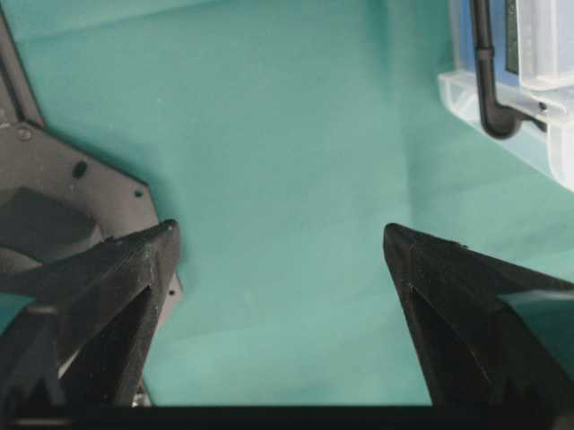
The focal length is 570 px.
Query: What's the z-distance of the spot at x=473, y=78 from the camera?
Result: Roughly 36.3 cm.
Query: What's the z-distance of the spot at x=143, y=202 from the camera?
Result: Roughly 39.4 cm.
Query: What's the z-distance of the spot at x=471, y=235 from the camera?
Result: Roughly 45.7 cm.
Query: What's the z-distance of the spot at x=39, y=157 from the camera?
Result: Roughly 37.5 cm.
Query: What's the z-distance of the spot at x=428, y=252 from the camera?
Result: Roughly 12.9 cm.
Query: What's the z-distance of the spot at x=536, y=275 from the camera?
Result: Roughly 11.3 cm.
